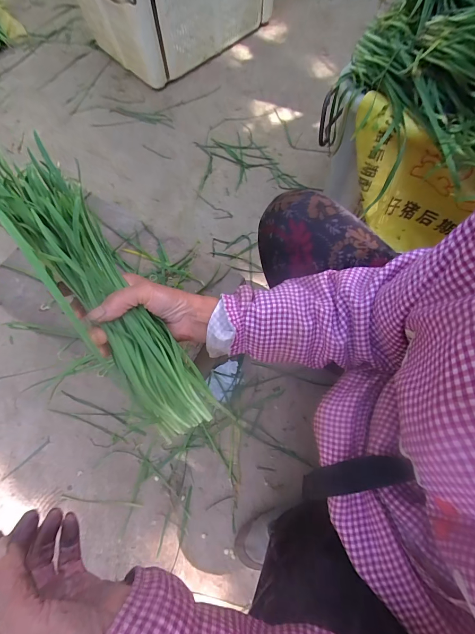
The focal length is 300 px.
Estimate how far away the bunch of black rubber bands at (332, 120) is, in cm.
59.9
